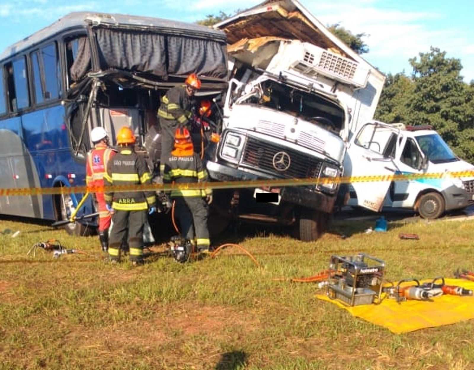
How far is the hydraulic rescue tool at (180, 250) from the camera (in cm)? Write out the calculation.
Edge pixels: (180, 236), (180, 262)
Real span parallel to the image plane: about 33.7 cm
Span in pixels = 262 - 236 = 26 px
Focal length: about 560 px
Distance from the camera = focal length * real span / span in pixels = 560 * 33.7 / 26 = 725.8 cm
